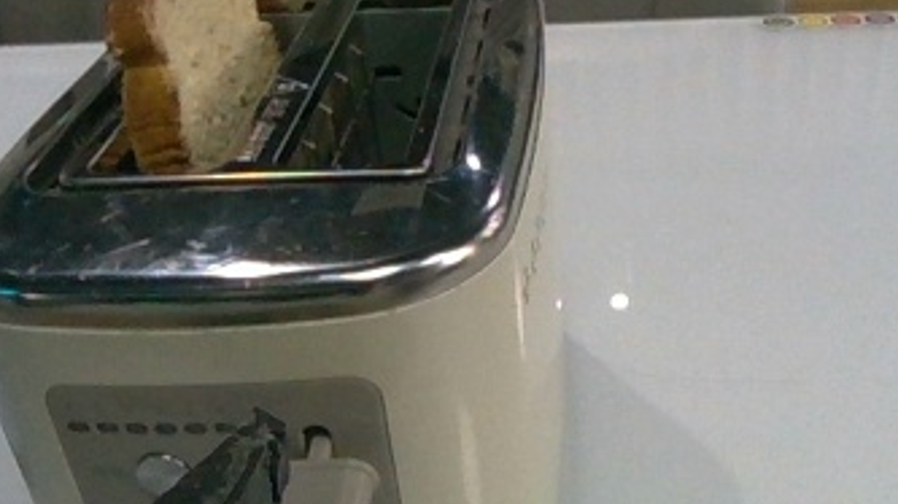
[request] Should the end effector go left or right so it's aligned with the bread?
[reply] left
[request] How far ahead along the tool axis is the toaster from the TCP? No need to be exact.
[reply] 5 inches
[request] Compute the depth of the bread in camera coordinates. No need to be exact.
[reply] 14 inches
